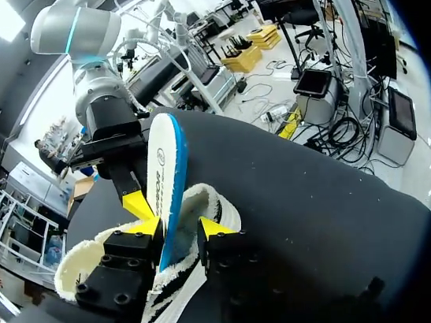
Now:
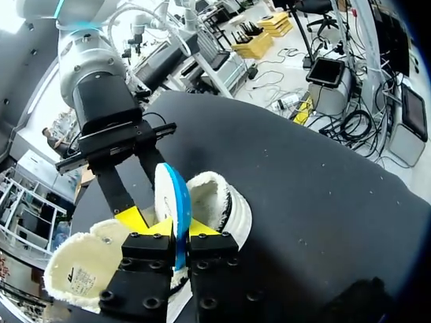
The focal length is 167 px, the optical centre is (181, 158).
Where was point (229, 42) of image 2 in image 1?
[219, 56]
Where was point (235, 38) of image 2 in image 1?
[225, 52]
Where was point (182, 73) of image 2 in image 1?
[172, 88]
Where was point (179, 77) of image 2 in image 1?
[169, 92]
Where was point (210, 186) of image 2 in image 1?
[202, 196]
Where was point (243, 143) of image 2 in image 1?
[232, 157]
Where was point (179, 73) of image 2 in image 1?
[169, 88]
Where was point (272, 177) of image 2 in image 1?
[259, 187]
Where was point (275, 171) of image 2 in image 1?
[261, 181]
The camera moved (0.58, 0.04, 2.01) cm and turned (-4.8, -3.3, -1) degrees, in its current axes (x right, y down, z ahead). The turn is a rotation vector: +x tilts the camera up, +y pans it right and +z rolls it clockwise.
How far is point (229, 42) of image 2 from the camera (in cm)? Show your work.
Match in image 1: (219, 56)
Lens distortion: too large to triangulate
Depth by eye ≈ 182.8 cm
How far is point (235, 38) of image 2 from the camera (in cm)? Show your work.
Match in image 1: (225, 52)
Lens distortion: too large to triangulate
Depth by eye ≈ 167.5 cm
